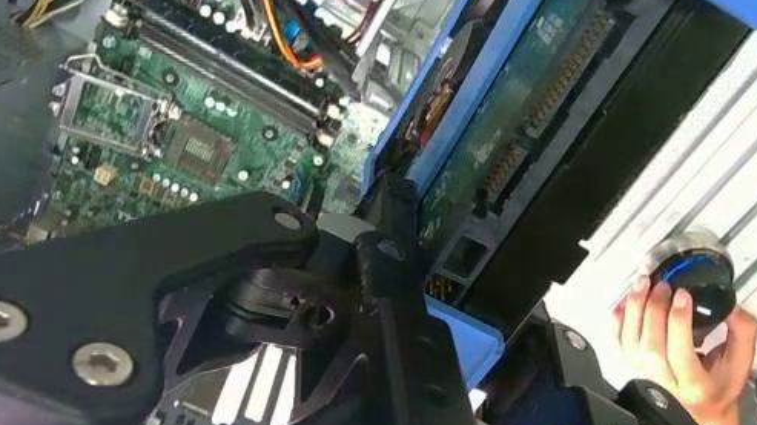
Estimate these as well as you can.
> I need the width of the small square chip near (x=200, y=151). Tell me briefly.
About 0.041 meters, judging by the image.
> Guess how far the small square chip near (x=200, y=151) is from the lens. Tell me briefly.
Maybe 0.437 meters.
